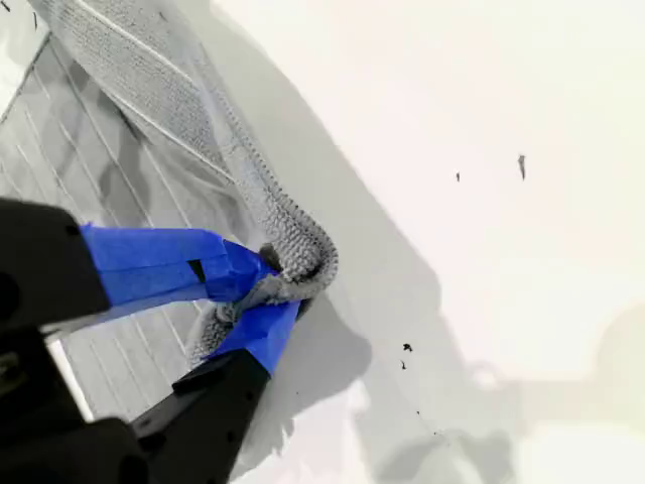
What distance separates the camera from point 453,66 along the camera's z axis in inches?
6.30

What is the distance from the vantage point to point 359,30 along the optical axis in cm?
17.6

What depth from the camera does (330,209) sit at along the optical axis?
0.189 m

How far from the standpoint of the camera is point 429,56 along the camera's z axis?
0.537 feet

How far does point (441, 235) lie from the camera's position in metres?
0.167

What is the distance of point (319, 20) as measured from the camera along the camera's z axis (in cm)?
18.5
